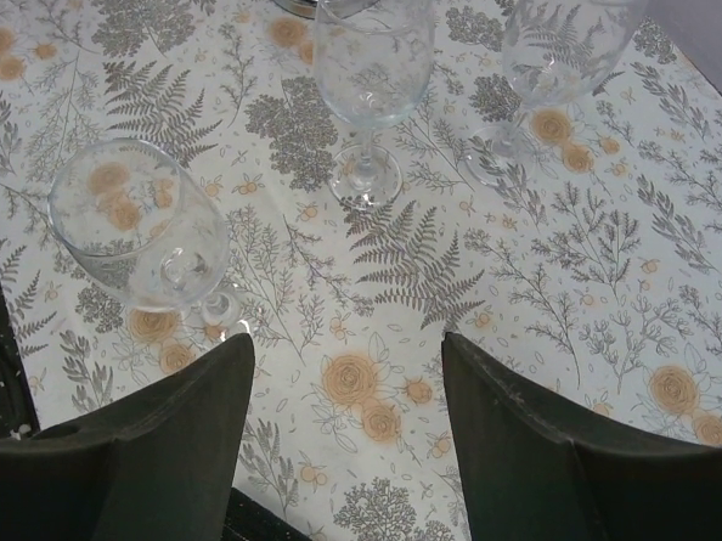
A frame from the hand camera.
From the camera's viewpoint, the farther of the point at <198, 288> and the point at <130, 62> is the point at <130, 62>.
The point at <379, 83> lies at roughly 29 cm from the camera.
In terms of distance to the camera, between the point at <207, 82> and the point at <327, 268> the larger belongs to the point at <207, 82>.
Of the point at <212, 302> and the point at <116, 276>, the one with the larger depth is the point at <212, 302>.
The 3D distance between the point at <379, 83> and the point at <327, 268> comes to 17 cm.
